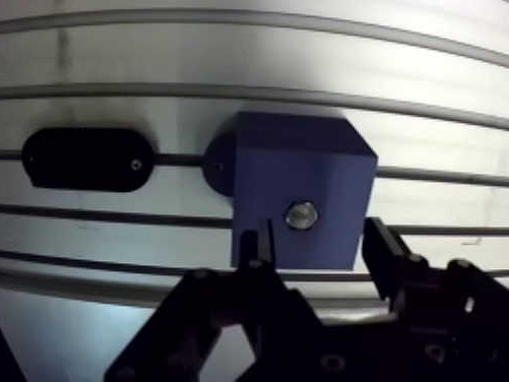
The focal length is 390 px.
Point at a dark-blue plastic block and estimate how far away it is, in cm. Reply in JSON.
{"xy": [300, 173], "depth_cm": 20.0}
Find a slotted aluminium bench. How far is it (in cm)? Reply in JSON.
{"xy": [451, 122], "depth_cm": 25.9}
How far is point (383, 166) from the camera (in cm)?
27.5
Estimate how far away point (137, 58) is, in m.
0.236
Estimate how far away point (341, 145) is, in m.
0.208
